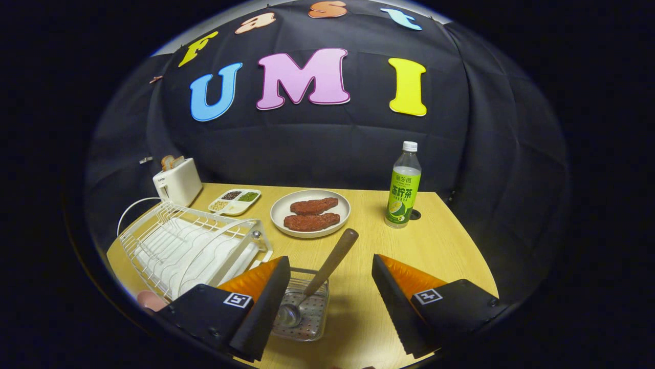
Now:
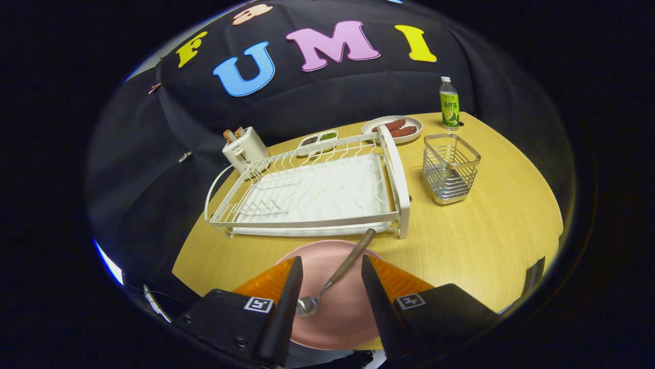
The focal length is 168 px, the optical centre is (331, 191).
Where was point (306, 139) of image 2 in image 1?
[232, 191]
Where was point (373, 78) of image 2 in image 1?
[329, 133]
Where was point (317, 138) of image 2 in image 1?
[238, 195]
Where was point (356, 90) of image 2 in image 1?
[305, 144]
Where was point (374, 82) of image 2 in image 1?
[329, 137]
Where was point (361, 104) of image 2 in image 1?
[305, 162]
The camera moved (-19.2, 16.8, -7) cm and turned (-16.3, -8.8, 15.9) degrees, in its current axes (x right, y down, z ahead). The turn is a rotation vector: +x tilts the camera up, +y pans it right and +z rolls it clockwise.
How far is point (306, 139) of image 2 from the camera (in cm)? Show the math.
Same point in image 1: (232, 191)
Lens distortion: too large to triangulate
Depth by eye ≈ 64.4 cm
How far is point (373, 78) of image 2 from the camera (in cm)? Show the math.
Same point in image 1: (329, 133)
Lens distortion: too large to triangulate
Depth by eye ≈ 54.4 cm
